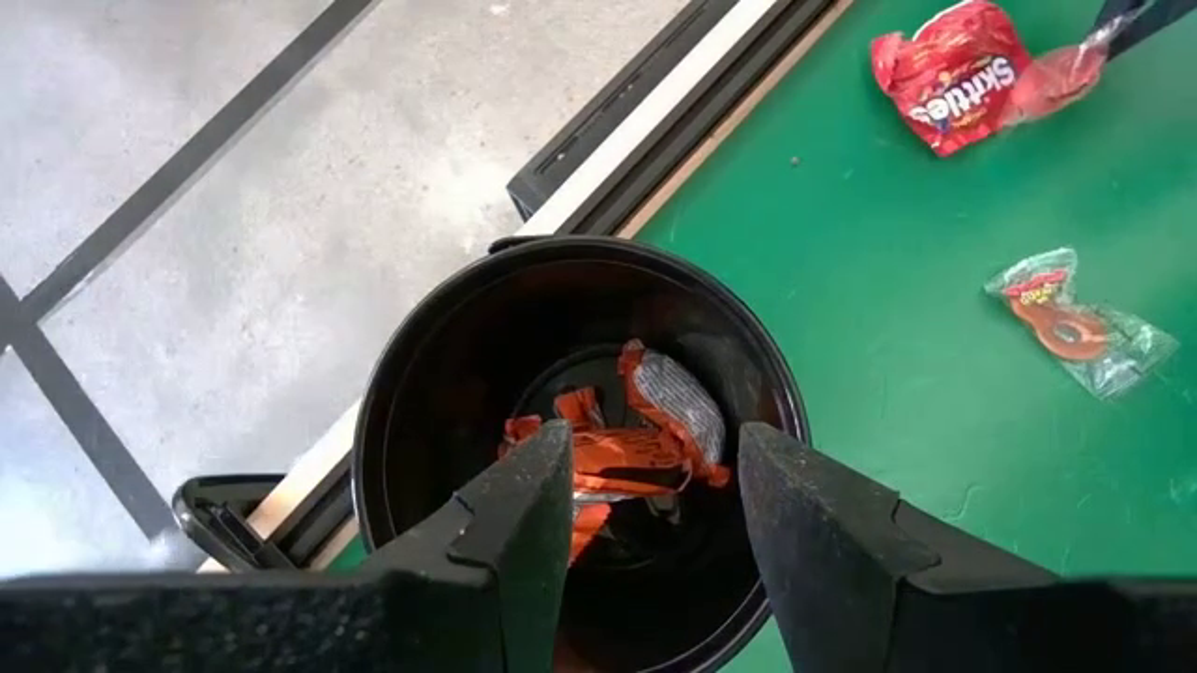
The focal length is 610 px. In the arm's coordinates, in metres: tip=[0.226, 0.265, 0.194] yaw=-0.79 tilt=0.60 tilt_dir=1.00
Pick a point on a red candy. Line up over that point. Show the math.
Red candy: at (945, 71)
Spot straight below the gripper: (683, 471)
Gap right in the picture ~ 0.138 m
Gap up in the picture ~ 0.197 m
Picture right, in the arm's axes = (cos(yaw), sin(yaw)) = (cos(-0.79), sin(-0.79)) = (0.704, -0.710)
Picture up, in the arm's axes = (-sin(yaw), cos(yaw)) = (0.710, 0.704)
Move = gap right * picture right + gap up * picture up = 0.138 * (0.704, -0.710) + 0.197 * (0.710, 0.704) = (0.237, 0.041) m
New position = tip + move = (0.226, 0.265) + (0.237, 0.041) = (0.463, 0.306) m
Length of the move = sqrt(0.237**2 + 0.041**2) = 0.241 m
Lined up to begin with (within 0.02 m)? 0.241 >= 0.02, so no
